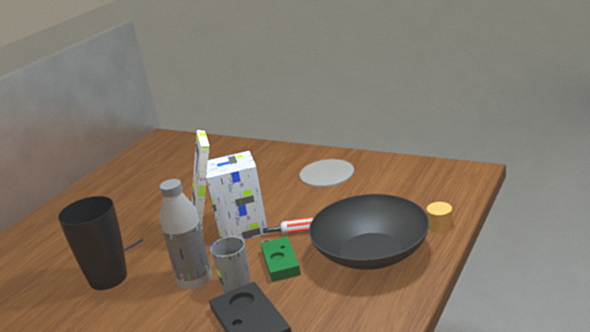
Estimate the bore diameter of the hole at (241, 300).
~4 centimeters

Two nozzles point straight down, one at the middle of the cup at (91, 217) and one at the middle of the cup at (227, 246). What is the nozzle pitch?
~22 centimeters

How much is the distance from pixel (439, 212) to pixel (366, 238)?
~12 centimeters

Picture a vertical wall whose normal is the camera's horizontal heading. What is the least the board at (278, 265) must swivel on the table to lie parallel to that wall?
~77°

